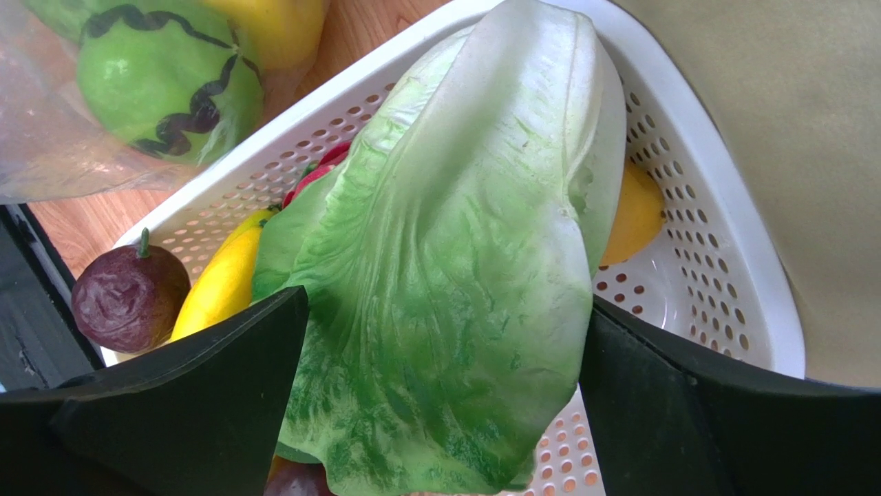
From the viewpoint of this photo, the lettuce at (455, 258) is twelve centimetres away.
